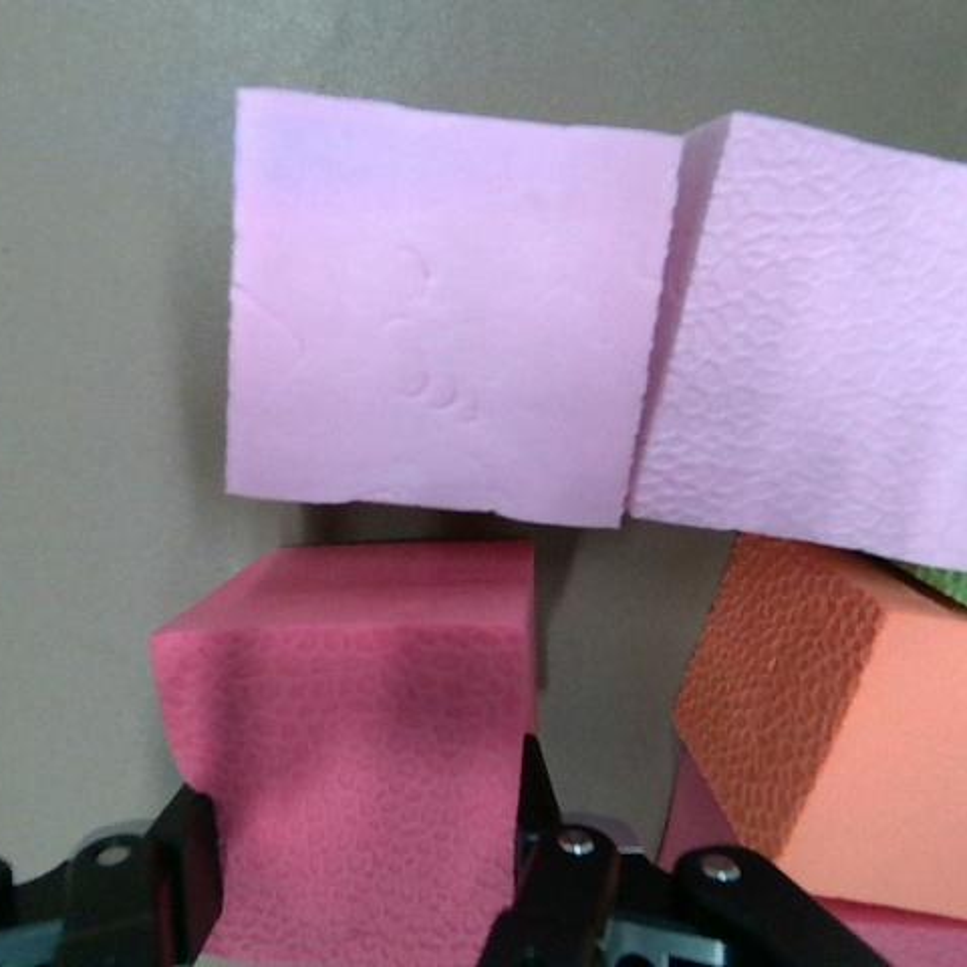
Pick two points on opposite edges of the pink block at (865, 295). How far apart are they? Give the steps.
True size ≈ 5.9 cm
Opposite edges: (824, 543), (890, 149)
Size in the image = √((890 − 824)² + (543 − 149)²) = 399 px
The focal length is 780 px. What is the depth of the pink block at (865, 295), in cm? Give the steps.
Depth = focal length × true size ÷ size in the image = 780 × 5.9 ÷ 399 = 11.5 cm
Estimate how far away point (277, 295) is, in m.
0.113
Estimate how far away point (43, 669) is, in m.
0.196
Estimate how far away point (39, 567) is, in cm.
18.9
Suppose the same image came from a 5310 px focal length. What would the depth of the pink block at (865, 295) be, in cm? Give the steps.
Depth = focal length × true size ÷ size in the image = 5310 × 5.9 ÷ 399 = 78.5 cm
